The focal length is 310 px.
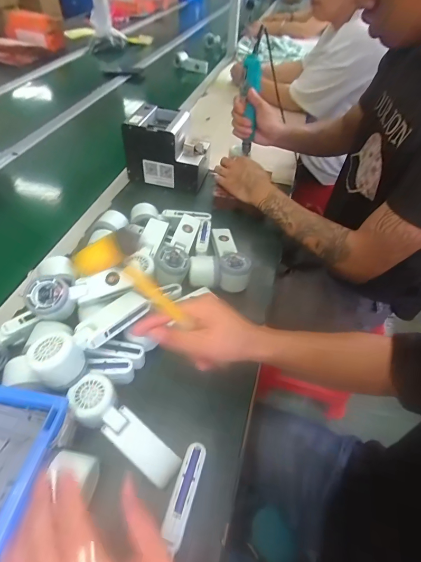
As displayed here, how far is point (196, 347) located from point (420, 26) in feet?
1.821

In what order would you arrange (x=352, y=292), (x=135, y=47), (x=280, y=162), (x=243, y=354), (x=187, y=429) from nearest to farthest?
1. (x=243, y=354)
2. (x=187, y=429)
3. (x=352, y=292)
4. (x=280, y=162)
5. (x=135, y=47)

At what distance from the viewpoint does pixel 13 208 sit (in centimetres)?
203.9

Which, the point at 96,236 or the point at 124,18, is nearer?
the point at 96,236

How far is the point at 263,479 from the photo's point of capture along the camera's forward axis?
57.0cm

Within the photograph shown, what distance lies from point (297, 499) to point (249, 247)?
1.525ft

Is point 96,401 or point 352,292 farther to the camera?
point 352,292

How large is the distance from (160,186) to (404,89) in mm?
524

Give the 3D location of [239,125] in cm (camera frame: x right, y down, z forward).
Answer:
(6.7, -35.9, 71.2)

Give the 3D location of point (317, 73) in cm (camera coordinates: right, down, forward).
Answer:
(37.4, -72.9, 107.7)

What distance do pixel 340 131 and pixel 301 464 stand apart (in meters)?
0.797

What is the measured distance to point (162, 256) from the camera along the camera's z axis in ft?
1.734

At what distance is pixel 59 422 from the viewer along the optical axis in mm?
343

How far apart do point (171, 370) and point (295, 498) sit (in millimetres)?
302

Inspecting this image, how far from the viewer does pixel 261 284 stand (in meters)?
0.586

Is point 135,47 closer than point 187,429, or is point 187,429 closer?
point 187,429

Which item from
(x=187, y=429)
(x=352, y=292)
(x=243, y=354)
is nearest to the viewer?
(x=243, y=354)

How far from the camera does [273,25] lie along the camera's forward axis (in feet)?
6.496

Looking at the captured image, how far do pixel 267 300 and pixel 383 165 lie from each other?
32.0cm

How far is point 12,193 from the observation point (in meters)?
1.987

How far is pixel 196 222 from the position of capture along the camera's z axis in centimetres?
62.5

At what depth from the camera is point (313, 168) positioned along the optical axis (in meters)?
1.314

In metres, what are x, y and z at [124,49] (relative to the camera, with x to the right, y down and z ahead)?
(-0.464, -1.254, 1.664)
